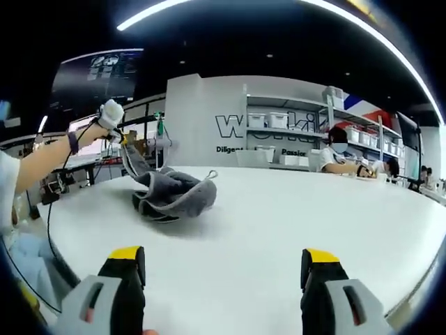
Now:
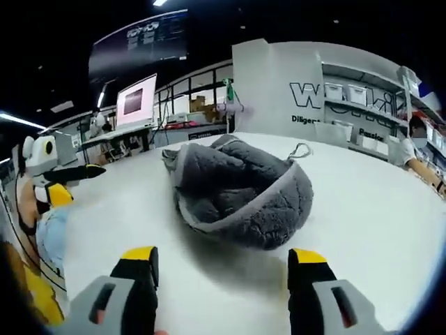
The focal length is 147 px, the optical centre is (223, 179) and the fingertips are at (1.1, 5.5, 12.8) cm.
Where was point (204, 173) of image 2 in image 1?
[161, 187]
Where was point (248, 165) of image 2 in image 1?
[184, 183]
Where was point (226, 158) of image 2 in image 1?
[173, 181]
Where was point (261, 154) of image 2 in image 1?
[190, 177]
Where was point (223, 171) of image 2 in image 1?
[172, 188]
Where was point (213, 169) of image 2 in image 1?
[167, 187]
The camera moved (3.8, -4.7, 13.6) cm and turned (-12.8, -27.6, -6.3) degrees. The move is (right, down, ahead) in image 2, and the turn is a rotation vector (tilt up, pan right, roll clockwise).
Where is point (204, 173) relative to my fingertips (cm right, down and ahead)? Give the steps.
In image 1: (161, 187)
Lens distortion: too large to triangulate
Estimated depth ≈ 15.2 cm
Right of the camera = (x - centre x) · depth / focal length = (204 - 223) · 15.2 / 147 = -2.0 cm
Down from the camera = (y - centre y) · depth / focal length = (173 - 179) · 15.2 / 147 = -0.6 cm
Offset = (right, down, depth) - fingertips = (-2.0, -0.6, 15.2) - (1.1, 5.5, 12.8) = (-3.1, -6.1, 2.4) cm
Between the fingers? no
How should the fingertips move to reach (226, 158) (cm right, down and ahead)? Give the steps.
In image 1: (173, 181)
Lens distortion: too large to triangulate
Estimated depth ≈ 15.9 cm
Right of the camera = (x - centre x) · depth / focal length = (226 - 223) · 15.9 / 147 = 0.3 cm
Down from the camera = (y - centre y) · depth / focal length = (158 - 179) · 15.9 / 147 = -2.3 cm
Offset = (right, down, depth) - fingertips = (0.3, -2.3, 15.9) - (1.1, 5.5, 12.8) = (-0.8, -7.8, 3.1) cm
Between the fingers? no
